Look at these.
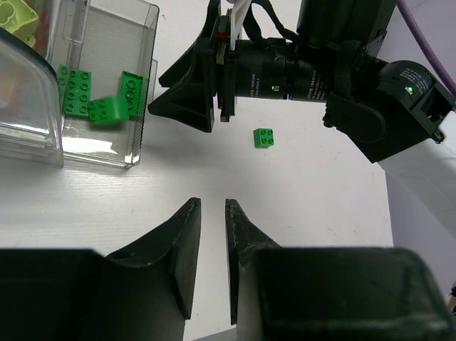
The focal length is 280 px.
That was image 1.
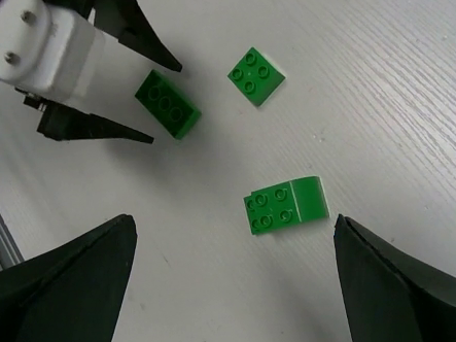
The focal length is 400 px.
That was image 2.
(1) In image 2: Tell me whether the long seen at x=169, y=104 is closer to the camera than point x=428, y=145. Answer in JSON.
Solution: {"answer": false}
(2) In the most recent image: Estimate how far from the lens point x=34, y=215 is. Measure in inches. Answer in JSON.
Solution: {"answer_in": 18.0}
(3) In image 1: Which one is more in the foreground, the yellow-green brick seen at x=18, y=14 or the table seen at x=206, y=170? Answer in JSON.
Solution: {"answer": "yellow-green brick"}
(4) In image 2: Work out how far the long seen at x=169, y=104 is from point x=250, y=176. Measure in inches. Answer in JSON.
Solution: {"answer_in": 4.0}
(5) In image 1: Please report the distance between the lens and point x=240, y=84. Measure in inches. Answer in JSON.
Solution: {"answer_in": 10.9}
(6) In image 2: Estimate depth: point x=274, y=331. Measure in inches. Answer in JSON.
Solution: {"answer_in": 12.6}
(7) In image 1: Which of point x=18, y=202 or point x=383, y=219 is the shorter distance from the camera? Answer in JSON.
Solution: {"answer": "point x=18, y=202"}
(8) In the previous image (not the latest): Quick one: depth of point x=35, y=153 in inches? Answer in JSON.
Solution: {"answer_in": 12.5}
